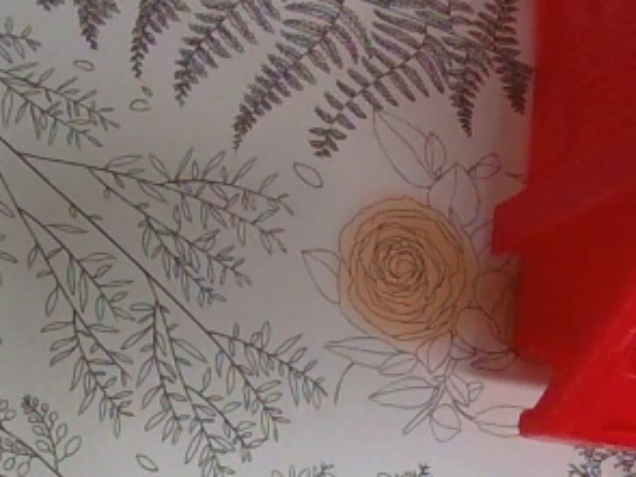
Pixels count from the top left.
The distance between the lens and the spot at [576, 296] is 19.5 cm.
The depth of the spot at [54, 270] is 19.7 cm.
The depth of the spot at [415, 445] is 21.3 cm.
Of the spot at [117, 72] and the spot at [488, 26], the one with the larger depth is the spot at [488, 26].
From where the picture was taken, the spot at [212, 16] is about 22.8 cm away.
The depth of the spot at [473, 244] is 23.4 cm.
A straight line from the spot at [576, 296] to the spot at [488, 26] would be 9.7 cm long.
